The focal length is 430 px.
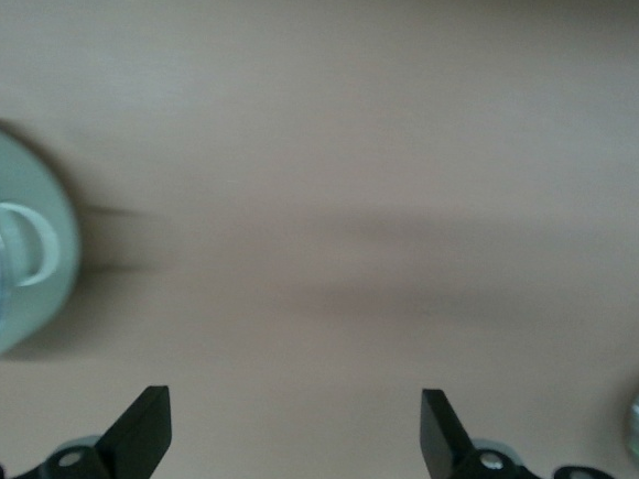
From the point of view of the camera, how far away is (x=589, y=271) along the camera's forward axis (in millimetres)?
512

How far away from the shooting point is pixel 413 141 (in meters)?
0.470

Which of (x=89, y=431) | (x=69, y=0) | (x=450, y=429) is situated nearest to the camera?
(x=450, y=429)

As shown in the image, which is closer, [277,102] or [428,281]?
[277,102]

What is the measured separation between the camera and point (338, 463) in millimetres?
559

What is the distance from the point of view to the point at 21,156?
0.420m

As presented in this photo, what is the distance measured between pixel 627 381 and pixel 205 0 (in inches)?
27.06

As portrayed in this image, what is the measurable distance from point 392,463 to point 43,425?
447mm

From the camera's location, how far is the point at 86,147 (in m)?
0.458

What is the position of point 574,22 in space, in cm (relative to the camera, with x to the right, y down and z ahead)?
(27.3, -23.3, 44.9)

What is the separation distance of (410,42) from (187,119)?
24.9 centimetres

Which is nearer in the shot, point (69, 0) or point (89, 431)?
point (69, 0)

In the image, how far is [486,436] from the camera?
559 millimetres

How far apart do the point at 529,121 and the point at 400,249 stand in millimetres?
202

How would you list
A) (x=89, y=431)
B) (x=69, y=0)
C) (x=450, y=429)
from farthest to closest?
1. (x=89, y=431)
2. (x=69, y=0)
3. (x=450, y=429)

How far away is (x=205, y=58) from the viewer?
444mm

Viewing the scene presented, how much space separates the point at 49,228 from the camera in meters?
0.402

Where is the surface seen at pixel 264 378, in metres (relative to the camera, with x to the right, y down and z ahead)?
(-0.067, 0.172, 0.527)

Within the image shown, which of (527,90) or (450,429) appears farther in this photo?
(527,90)

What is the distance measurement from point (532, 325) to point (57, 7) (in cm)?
63.5

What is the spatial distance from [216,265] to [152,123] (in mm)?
169

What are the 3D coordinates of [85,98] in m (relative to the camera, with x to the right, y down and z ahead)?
(-0.244, -0.147, 0.448)

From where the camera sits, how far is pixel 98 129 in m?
0.455
